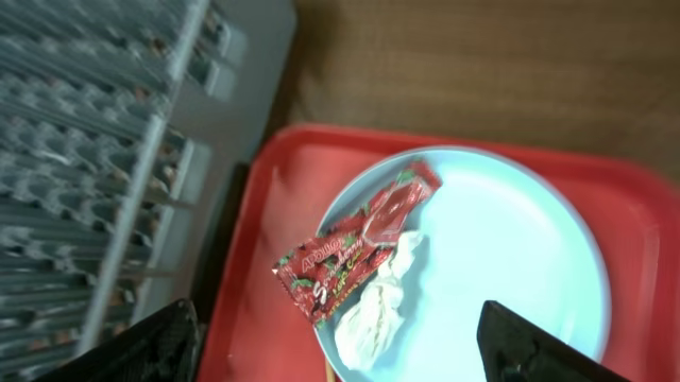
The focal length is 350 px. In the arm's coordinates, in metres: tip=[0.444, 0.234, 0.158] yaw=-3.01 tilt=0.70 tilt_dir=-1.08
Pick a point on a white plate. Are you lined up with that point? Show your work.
White plate: at (508, 250)
Spot straight below the gripper: (398, 287)
Gap right in the picture ≈ 0.072 m
Gap up in the picture ≈ 0.025 m
Picture right, in the arm's axes = (cos(yaw), sin(yaw)) = (cos(-3.01), sin(-3.01)) = (-0.991, -0.131)
Picture up, in the arm's axes = (-sin(yaw), cos(yaw)) = (0.131, -0.991)
Move = gap right · picture right + gap up · picture up = 0.072 · (-0.991, -0.131) + 0.025 · (0.131, -0.991) = (-0.068, -0.034) m
Goal = tip + move = (0.444, 0.234) + (-0.068, -0.034) = (0.376, 0.200) m
Distance to move = √((-0.068)² + (-0.034)²) = 0.076 m
Lined up (within 0.02 m)? 0.076 ≥ 0.02, so no
